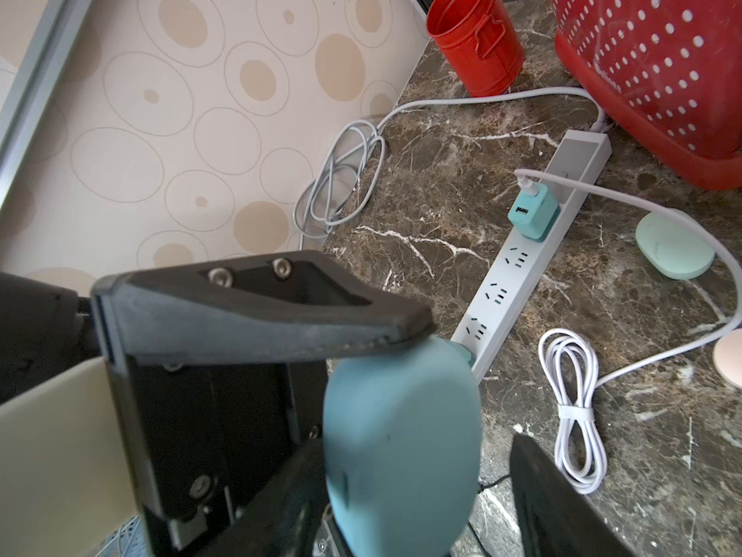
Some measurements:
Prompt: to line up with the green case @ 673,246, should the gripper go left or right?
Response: Right.

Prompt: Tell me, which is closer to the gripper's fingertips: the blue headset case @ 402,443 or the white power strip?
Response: The blue headset case.

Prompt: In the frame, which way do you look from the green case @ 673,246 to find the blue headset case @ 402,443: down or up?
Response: Down.

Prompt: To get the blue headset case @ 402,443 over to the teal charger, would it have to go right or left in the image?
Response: Right.

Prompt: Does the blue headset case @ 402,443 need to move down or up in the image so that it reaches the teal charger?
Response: Up.

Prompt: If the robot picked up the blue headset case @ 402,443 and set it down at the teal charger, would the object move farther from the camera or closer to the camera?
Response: Farther.

